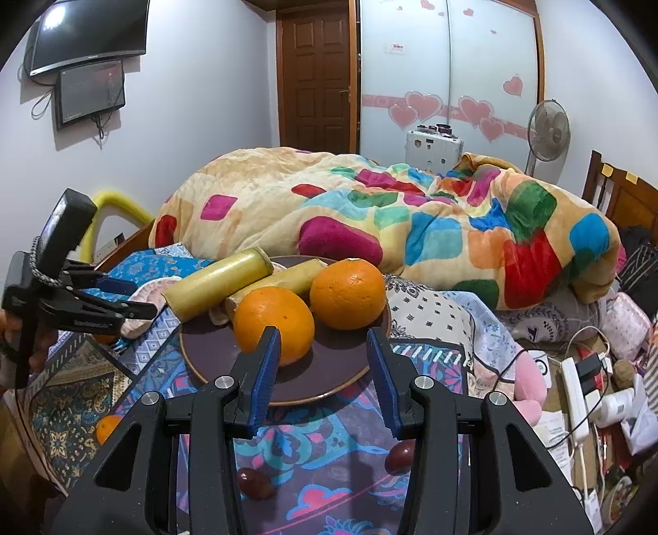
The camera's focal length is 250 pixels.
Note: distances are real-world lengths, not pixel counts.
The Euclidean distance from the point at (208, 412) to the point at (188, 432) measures 1.5 cm.
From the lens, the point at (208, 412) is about 6.1 cm away.
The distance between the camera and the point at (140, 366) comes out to 18.8 cm.
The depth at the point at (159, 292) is 25.3 cm.
